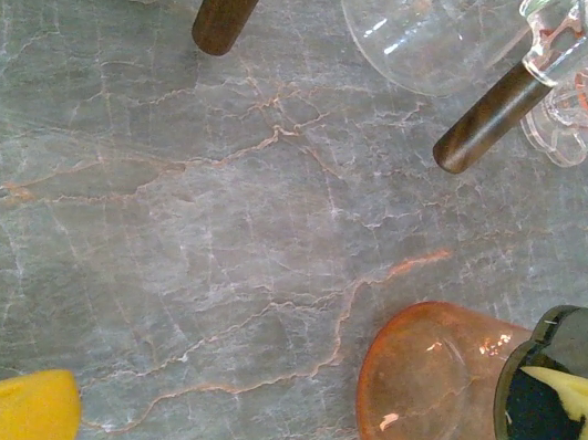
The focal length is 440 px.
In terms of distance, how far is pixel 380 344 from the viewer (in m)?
0.228

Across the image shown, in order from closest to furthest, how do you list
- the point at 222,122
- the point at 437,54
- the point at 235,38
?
the point at 235,38
the point at 222,122
the point at 437,54

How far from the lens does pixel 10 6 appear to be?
17.8cm

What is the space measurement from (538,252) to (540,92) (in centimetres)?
15.8

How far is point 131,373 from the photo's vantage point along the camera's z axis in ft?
0.592

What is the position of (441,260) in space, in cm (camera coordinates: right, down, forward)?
(9.2, 2.5, 27.3)

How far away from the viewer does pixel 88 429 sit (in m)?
0.170

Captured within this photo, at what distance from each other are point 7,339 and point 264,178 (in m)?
0.131

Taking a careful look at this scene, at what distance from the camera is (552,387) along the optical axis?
0.080 meters

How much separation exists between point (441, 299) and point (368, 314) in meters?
0.058

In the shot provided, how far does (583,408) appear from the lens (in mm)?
72

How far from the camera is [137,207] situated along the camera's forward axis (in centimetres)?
19.1

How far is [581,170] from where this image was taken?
14.24 inches

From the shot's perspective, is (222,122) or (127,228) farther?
(222,122)

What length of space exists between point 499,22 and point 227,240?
0.279 meters

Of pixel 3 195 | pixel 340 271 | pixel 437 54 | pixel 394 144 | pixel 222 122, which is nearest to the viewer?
pixel 3 195

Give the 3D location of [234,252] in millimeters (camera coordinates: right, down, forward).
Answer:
(-29, 16, 210)

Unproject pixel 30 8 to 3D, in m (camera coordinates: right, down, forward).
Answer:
(-0.111, -0.089, 0.182)

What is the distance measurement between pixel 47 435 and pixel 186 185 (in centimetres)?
13.4

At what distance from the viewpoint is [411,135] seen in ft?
0.905

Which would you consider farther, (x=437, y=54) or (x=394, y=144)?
(x=437, y=54)

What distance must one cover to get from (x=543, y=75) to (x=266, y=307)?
0.166 m

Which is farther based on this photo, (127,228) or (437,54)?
(437,54)
